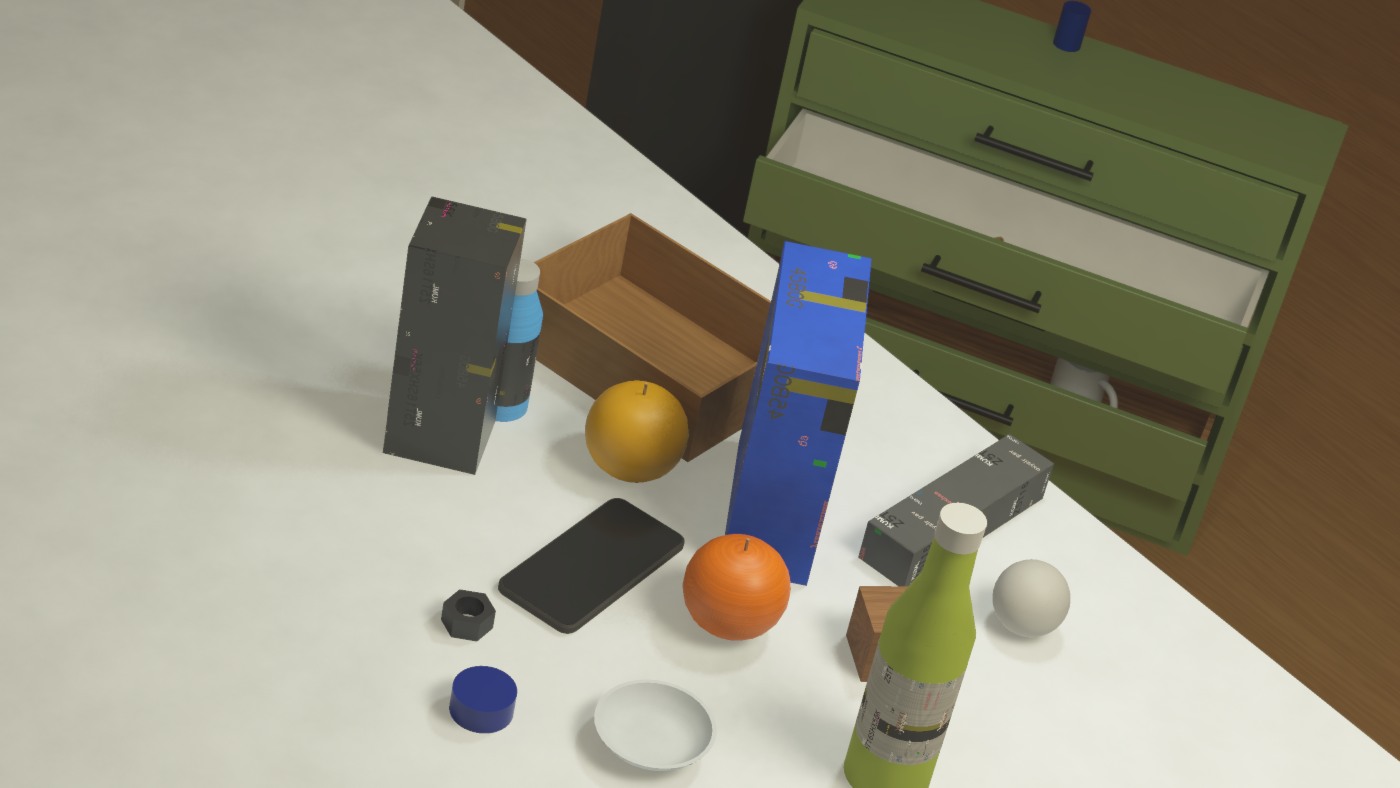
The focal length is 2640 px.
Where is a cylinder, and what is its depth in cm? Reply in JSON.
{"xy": [483, 699], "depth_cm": 176.1}
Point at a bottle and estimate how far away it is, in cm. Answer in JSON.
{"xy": [919, 663], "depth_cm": 169.8}
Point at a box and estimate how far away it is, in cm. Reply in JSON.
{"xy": [453, 334], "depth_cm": 190.1}
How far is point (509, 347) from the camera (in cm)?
198.7
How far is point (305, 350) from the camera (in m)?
2.060
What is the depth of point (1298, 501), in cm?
354.0
